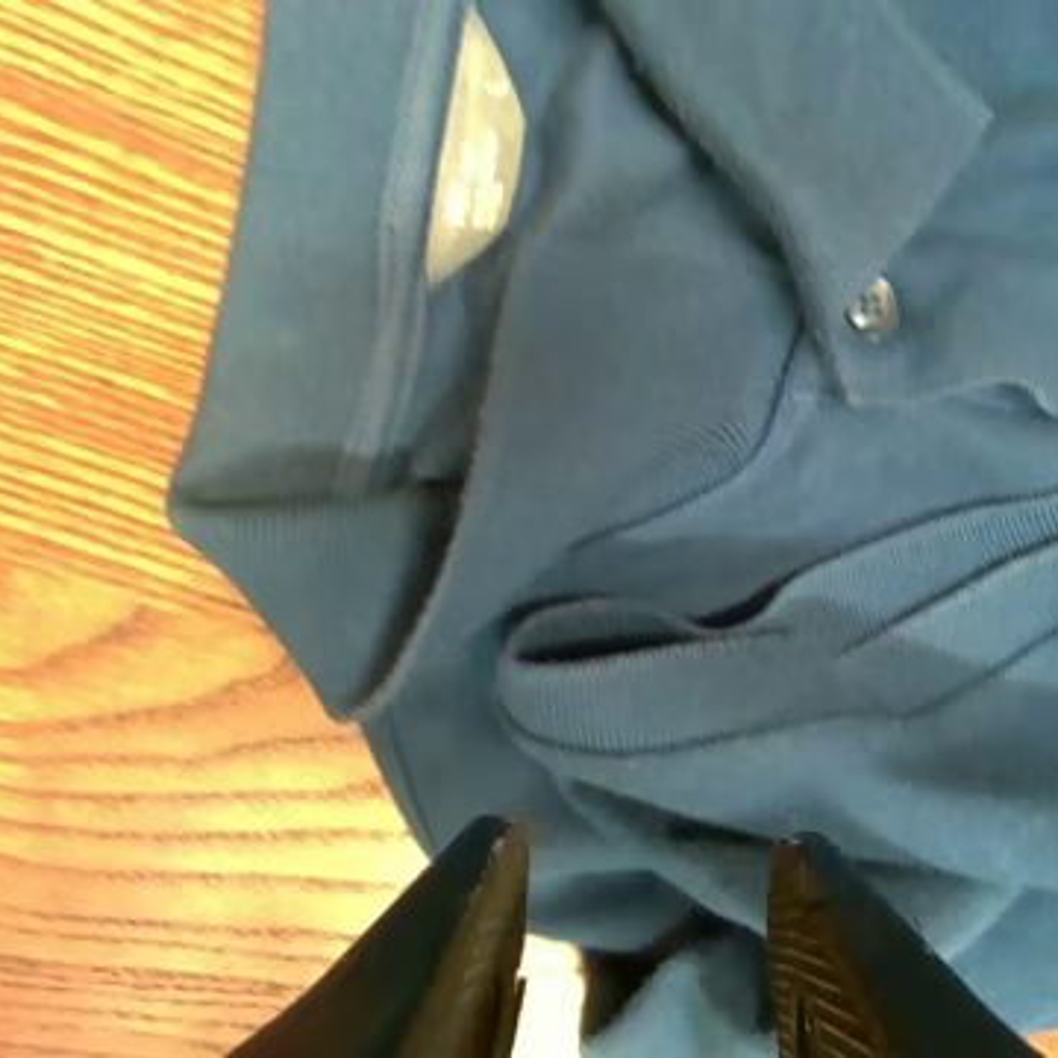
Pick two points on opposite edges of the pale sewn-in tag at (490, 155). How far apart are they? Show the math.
Physical size ≈ 1.5 cm
Edge pixels: (441, 146), (522, 161)
Apparent size = √((522 − 441)² + (161 − 146)²) = 82 px
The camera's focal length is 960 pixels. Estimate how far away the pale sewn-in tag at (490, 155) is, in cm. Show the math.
Distance from the camera = focal length × physical size ÷ apparent size = 960 × 1.5 ÷ 82 = 17.6 cm
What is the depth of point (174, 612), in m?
0.191
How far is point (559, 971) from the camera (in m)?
0.211
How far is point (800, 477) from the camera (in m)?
0.203
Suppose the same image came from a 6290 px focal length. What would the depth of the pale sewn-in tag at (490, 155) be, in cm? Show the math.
Distance from the camera = focal length × physical size ÷ apparent size = 6290 × 1.5 ÷ 82 = 115.1 cm
